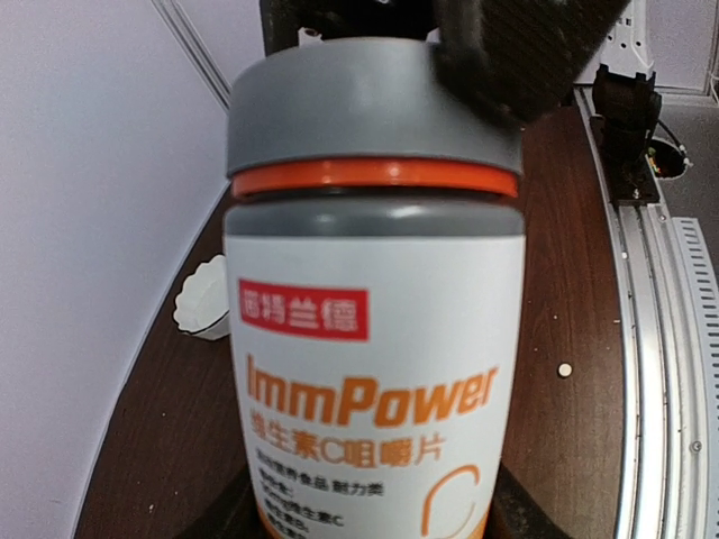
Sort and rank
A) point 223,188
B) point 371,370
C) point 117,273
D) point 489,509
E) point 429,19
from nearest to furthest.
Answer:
point 371,370
point 489,509
point 429,19
point 117,273
point 223,188

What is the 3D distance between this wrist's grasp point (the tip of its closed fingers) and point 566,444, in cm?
28.4

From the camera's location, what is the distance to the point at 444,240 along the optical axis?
0.144 feet

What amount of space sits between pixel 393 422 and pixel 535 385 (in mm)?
338

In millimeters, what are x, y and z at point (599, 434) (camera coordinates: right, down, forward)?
(210, 140, 284)

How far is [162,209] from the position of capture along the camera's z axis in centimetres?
64.9

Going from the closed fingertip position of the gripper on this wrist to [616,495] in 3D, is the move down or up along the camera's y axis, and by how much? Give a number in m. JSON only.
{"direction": "down", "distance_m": 0.135}

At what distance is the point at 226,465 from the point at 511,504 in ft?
1.39

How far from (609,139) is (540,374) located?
338mm

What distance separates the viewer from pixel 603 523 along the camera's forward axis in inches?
9.32

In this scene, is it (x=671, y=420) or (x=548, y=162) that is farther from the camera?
(x=548, y=162)

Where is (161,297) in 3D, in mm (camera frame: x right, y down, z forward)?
(-393, 30, 639)

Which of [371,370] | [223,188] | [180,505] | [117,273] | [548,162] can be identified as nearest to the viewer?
[371,370]

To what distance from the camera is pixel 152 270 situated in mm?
629

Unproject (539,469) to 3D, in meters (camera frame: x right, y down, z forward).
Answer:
(0.153, 0.170, 0.288)

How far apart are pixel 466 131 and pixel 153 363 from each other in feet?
2.09

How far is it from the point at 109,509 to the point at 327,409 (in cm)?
62.0

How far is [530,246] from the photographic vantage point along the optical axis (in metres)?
0.42

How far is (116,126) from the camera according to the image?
1.774 ft

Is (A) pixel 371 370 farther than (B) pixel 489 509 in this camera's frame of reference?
No

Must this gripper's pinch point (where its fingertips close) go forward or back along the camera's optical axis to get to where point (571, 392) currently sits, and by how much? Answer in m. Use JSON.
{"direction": "forward", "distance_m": 0.224}

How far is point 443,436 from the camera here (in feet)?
0.16

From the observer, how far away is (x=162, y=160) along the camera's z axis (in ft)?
2.10

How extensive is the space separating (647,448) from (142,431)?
2.090 feet

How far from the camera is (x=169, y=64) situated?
0.63m

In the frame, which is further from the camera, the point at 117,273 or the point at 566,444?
the point at 117,273

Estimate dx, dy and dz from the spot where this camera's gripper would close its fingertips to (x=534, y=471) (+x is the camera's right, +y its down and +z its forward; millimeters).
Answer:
(147, 118, 197)
